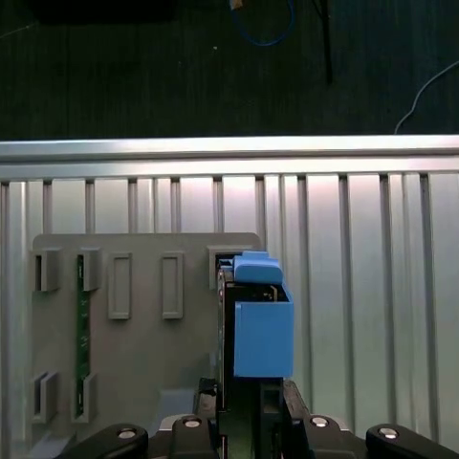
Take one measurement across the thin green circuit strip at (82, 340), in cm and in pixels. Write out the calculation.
Physical size ≈ 13.3 cm
Opposite edges: (82, 256), (82, 413)
Size in pixels = 413 − 256 = 157 px
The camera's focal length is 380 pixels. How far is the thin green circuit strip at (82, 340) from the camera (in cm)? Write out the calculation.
Depth = focal length × physical size ÷ size in pixels = 380 × 13.3 ÷ 157 = 32.2 cm
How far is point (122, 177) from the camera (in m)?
0.35
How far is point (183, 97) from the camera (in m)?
1.18
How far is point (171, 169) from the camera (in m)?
0.35
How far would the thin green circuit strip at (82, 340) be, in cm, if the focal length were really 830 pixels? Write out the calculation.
Depth = focal length × physical size ÷ size in pixels = 830 × 13.3 ÷ 157 = 70.3 cm
